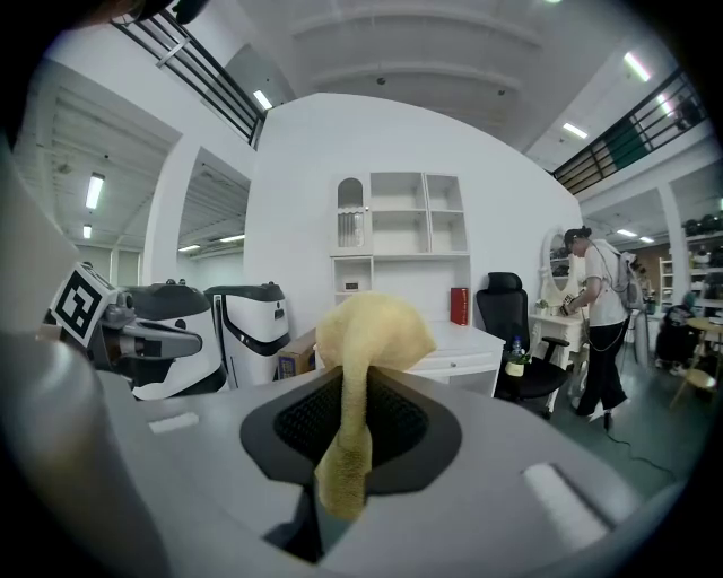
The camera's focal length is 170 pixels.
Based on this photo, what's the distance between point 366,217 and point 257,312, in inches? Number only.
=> 38.7
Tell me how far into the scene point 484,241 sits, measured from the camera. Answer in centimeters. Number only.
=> 124.4
